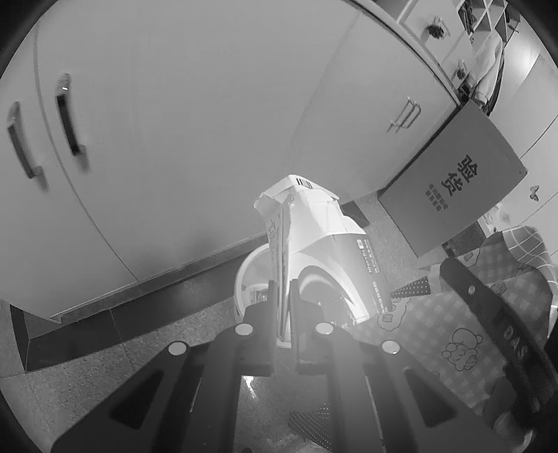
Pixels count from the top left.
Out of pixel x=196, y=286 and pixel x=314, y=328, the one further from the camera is pixel x=196, y=286.
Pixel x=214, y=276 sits 68 centimetres from the camera.
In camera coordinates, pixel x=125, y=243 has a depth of 35 centimetres.
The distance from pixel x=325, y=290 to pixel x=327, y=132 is 39 centimetres.
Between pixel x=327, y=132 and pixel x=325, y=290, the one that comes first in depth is pixel x=325, y=290.
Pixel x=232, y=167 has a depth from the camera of 36 centimetres.
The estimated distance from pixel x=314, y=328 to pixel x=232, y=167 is 34 centimetres.
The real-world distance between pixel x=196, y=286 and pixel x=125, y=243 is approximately 34 centimetres.
